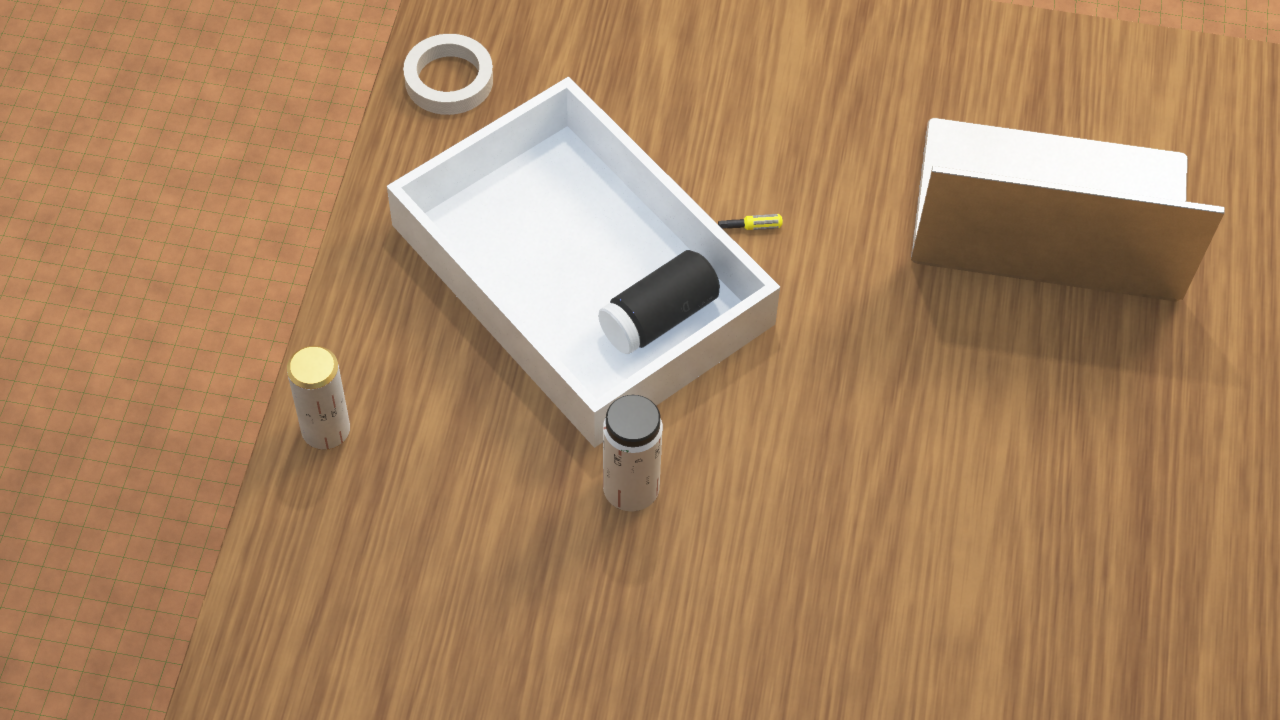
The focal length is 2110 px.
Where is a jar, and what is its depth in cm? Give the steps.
Location: (659, 301)
Edge pixels: (606, 336), (711, 267)
Span in the image = sqrt((711 - 606)**2 + (336 - 267)**2) = 126 px
Real span ~ 14.0 cm
Depth = focal length * real span / span in the image = 2110 * 14.0 / 126 = 234.4 cm
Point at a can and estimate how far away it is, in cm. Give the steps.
Location: (318, 397)
Edge pixels: (294, 403), (343, 392)
Span in the image = sqrt((343 - 294)**2 + (403 - 392)**2) = 50 px
Real span ~ 5.3 cm
Depth = focal length * real span / span in the image = 2110 * 5.3 / 50 = 223.7 cm
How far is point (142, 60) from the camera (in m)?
3.684
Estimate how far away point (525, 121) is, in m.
2.458
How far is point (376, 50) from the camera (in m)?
3.705
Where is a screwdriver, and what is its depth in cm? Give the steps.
Location: (754, 222)
Edge pixels: (718, 224), (781, 220)
Span in the image = sqrt((781 - 718)**2 + (224 - 220)**2) = 63 px
Real span ~ 7.3 cm
Depth = focal length * real span / span in the image = 2110 * 7.3 / 63 = 244.5 cm
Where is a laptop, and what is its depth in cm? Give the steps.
Location: (1059, 215)
Edge pixels: (919, 190), (1214, 232)
Span in the image = sqrt((1214 - 919)**2 + (232 - 190)**2) = 298 px
Real span ~ 31.8 cm
Depth = focal length * real span / span in the image = 2110 * 31.8 / 298 = 225.2 cm
